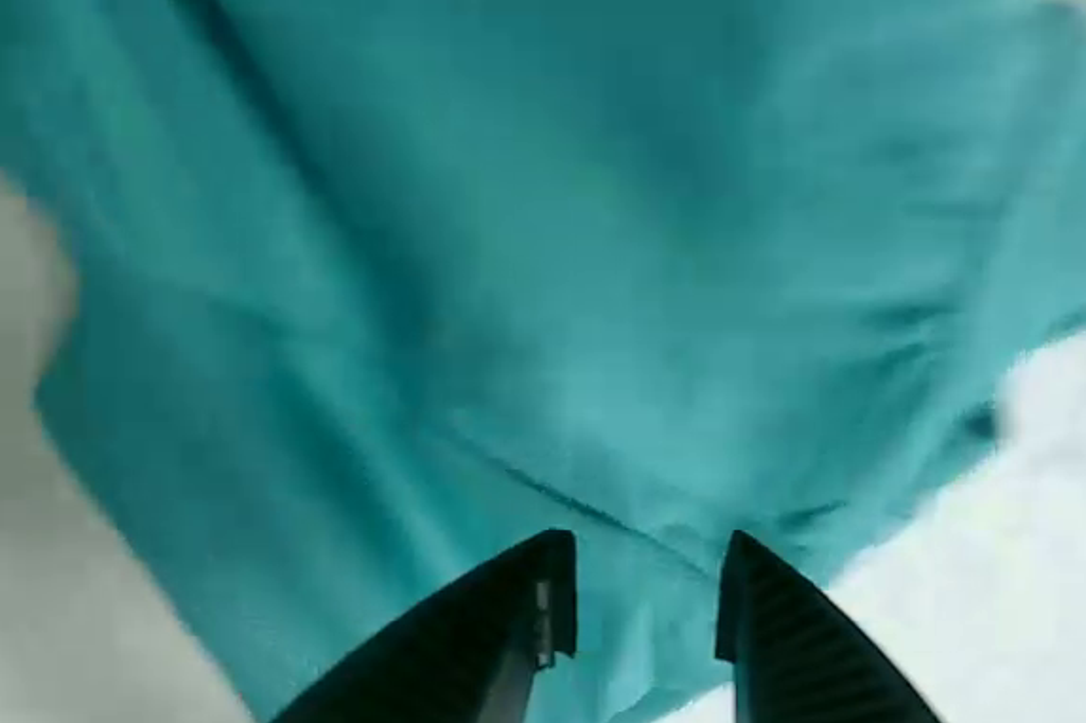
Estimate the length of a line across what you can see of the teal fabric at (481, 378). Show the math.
Actual size: about 17.6 cm
Edge pixels: (44, 378), (1001, 378)
Size in pixels = 1001 - 44 = 957 px
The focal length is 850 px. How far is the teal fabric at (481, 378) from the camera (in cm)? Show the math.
Distance from the camera = focal length * actual size / size in pixels = 850 * 17.6 / 957 = 15.6 cm
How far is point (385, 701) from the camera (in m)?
0.095
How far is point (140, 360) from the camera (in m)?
0.157
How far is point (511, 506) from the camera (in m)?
0.167
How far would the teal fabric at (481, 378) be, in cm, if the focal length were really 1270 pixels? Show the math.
Distance from the camera = focal length * actual size / size in pixels = 1270 * 17.6 / 957 = 23.4 cm
